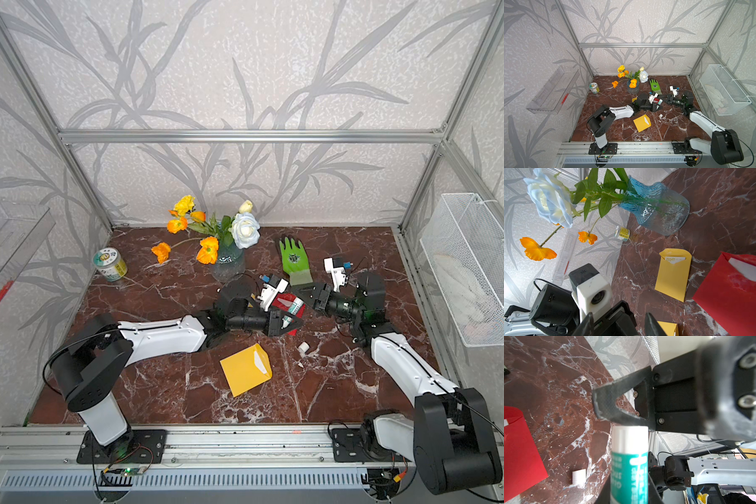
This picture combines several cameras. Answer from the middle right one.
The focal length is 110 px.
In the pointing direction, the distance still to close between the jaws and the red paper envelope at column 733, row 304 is 67 millimetres.
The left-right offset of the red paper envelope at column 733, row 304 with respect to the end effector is 195 millimetres to the right.
